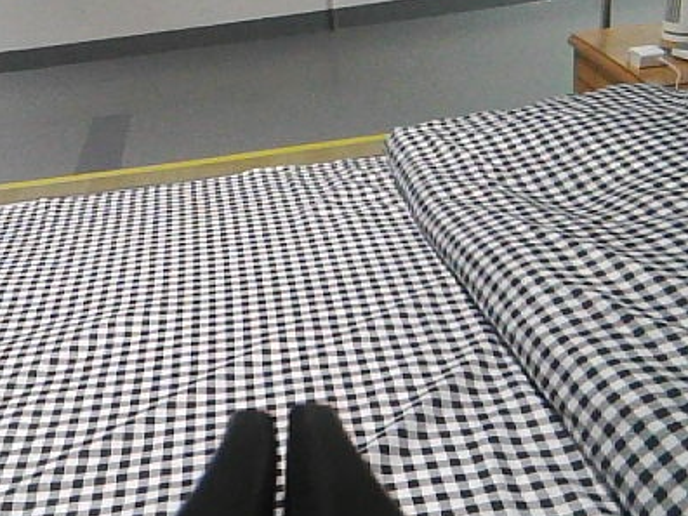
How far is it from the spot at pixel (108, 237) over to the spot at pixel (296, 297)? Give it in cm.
~37.8 cm

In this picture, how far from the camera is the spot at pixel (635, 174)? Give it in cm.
The spot at pixel (635, 174) sits about 112.9 cm away.

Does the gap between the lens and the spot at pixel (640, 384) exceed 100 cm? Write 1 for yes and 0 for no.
0

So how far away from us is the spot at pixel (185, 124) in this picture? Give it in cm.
It's 326.5 cm away.

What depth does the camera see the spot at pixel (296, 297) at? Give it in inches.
Approximately 41.9 in.

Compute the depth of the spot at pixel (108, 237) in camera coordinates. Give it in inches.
It's roughly 50.5 in from the lens.

